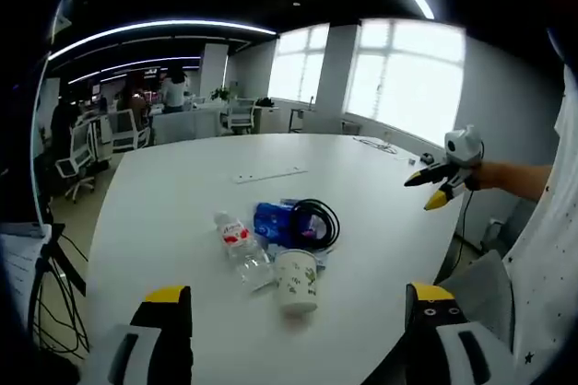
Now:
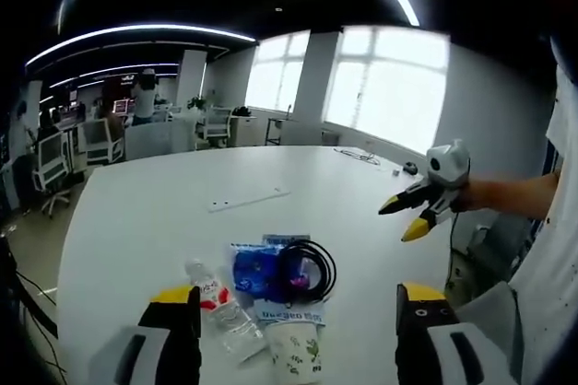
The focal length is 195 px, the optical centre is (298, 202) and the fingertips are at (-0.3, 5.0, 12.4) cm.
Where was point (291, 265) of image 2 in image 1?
[301, 220]
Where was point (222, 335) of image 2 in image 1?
[240, 266]
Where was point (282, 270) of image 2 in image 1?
[294, 223]
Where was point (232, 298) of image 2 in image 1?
[251, 236]
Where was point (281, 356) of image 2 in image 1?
[283, 278]
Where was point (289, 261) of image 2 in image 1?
[300, 216]
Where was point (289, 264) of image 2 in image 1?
[299, 219]
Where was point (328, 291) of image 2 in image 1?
[332, 243]
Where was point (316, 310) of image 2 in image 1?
[320, 257]
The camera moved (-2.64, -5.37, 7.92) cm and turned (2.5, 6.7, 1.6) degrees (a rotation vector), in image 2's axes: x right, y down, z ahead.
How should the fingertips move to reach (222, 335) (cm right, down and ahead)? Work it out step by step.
In image 1: (240, 266)
Lens distortion: too large to triangulate
Depth ≈ 18.9 cm
Right of the camera ≈ -9.6 cm
Down from the camera ≈ 16.8 cm
Offset = (right, down, depth) − fingertips = (-9.6, 16.8, 18.9) − (-0.3, 5.0, 12.4) = (-9.3, 11.8, 6.5) cm
Between the fingers? no
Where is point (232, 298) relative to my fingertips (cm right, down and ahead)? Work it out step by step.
In image 1: (251, 236)
Lens distortion: too large to triangulate
Depth ≈ 22.1 cm
Right of the camera ≈ -8.6 cm
Down from the camera ≈ 12.6 cm
Offset = (right, down, depth) − fingertips = (-8.6, 12.6, 22.1) − (-0.3, 5.0, 12.4) = (-8.3, 7.6, 9.7) cm
Between the fingers? no
